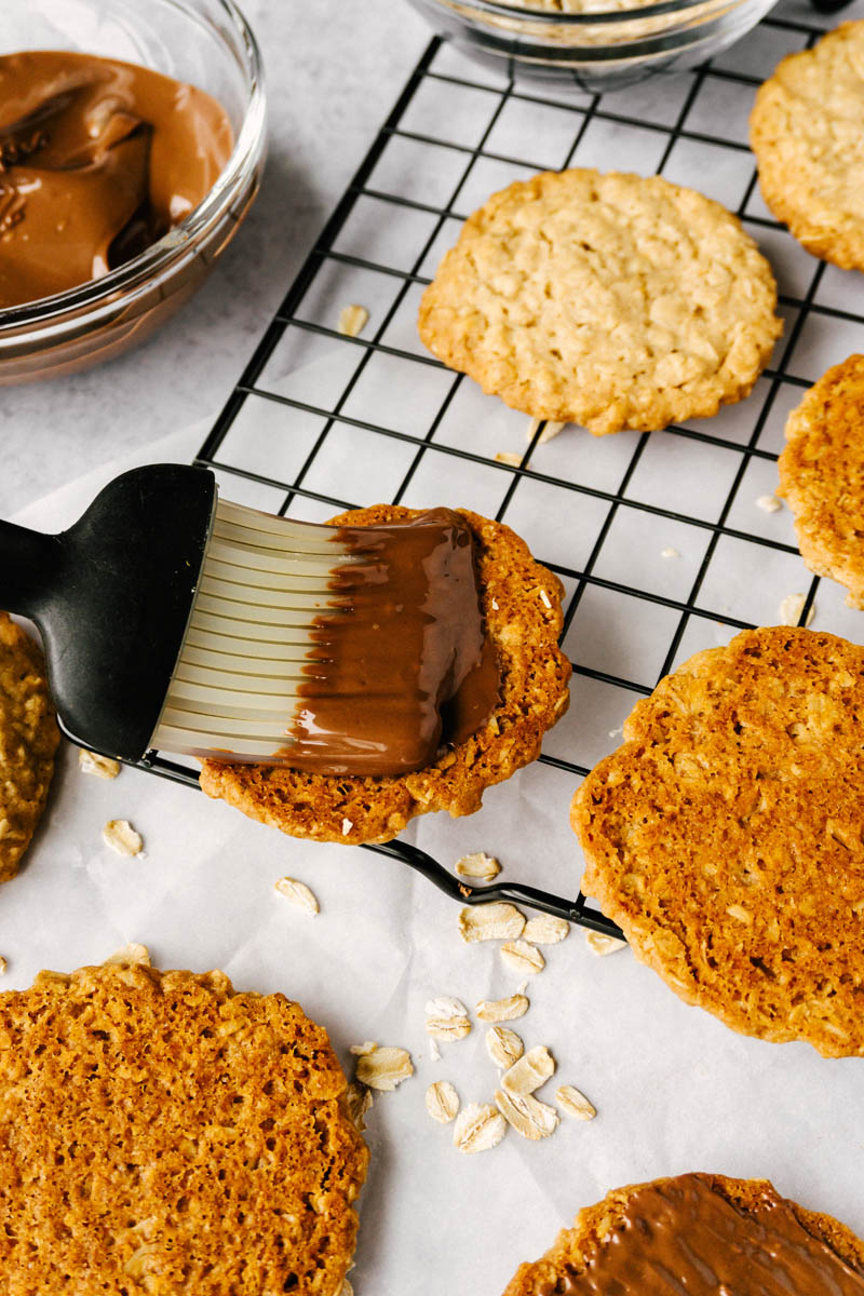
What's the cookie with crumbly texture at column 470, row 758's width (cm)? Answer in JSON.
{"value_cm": 6.6}
